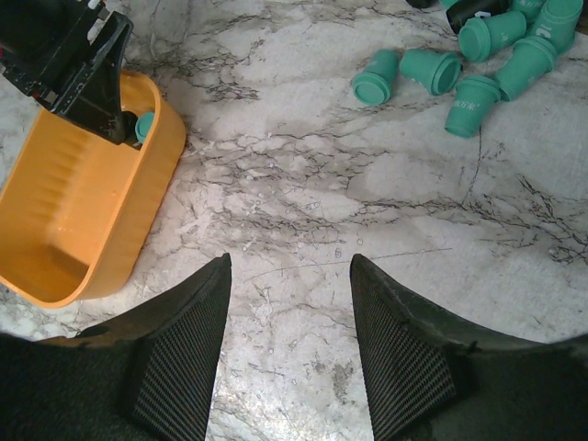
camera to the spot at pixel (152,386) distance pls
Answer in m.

It's roughly 0.070 m from the lens.

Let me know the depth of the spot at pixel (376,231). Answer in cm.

31.7 cm.

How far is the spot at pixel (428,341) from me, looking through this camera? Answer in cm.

Roughly 6.7 cm.

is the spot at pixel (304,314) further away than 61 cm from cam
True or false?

False.

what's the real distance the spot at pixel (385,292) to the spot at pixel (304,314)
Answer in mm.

approx 230 mm

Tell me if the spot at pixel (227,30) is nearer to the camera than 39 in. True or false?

True.

